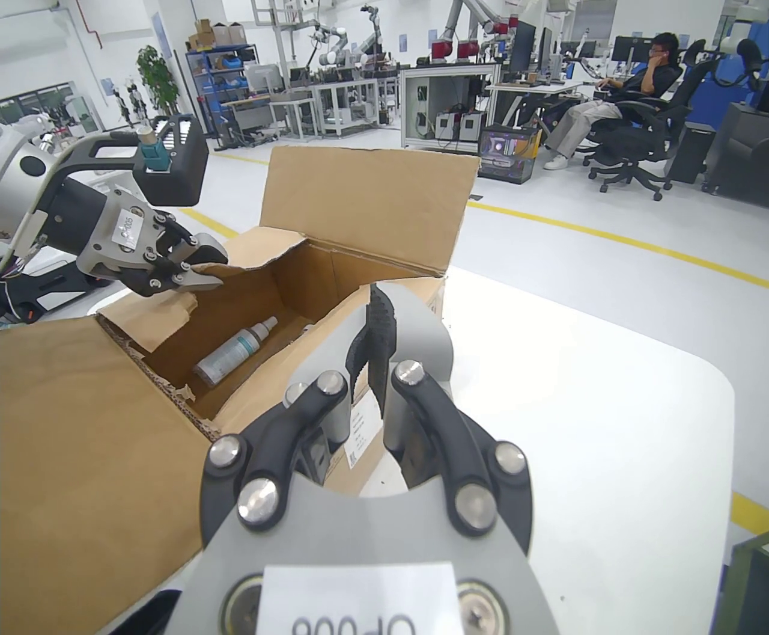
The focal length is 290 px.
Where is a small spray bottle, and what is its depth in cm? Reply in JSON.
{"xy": [235, 349], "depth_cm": 38.3}
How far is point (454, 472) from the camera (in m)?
0.062
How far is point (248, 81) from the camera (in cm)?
472.1
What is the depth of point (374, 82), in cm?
469.6
